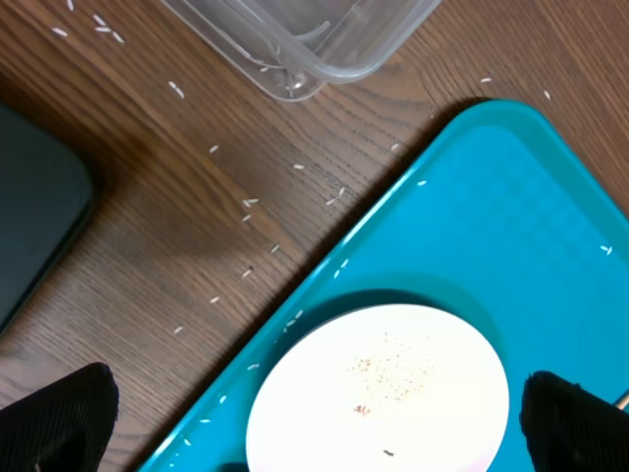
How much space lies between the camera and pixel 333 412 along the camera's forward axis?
290 millimetres

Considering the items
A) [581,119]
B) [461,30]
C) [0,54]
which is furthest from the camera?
[581,119]

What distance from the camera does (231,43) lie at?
0.776 feet

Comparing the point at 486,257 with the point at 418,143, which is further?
the point at 486,257

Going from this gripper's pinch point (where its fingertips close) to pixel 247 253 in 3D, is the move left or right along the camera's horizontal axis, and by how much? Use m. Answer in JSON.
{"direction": "left", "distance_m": 0.042}

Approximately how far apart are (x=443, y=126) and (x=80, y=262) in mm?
237

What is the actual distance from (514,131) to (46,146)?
11.01 inches

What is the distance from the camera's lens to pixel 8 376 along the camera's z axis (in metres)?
0.260

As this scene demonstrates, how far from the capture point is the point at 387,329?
0.283 metres

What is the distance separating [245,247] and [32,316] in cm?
13.2

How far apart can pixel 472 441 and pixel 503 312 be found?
0.099 m

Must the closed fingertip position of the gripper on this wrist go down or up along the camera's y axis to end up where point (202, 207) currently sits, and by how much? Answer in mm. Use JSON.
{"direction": "up", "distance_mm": 51}

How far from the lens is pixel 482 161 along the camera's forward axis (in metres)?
0.278

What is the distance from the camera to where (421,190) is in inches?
10.83

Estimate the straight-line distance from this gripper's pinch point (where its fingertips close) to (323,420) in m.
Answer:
0.216

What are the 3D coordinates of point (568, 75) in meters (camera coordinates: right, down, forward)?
(0.169, -0.107, 0.278)

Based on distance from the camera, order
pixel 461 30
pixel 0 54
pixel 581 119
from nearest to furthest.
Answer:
pixel 0 54 < pixel 461 30 < pixel 581 119

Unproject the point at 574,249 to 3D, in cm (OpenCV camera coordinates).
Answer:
(19.1, 1.0, 30.7)

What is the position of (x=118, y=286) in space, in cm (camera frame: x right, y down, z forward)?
(-11.8, 3.1, 25.8)

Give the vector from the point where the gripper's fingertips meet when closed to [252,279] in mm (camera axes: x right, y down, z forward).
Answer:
(-40, -6, 176)

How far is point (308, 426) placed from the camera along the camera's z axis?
289 mm

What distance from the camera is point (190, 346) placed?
0.275m

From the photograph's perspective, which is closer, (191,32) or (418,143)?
(191,32)

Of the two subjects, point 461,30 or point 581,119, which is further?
point 581,119

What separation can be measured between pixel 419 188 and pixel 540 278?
12.0 centimetres

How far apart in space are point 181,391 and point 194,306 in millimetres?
61

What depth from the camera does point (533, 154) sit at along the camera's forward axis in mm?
283
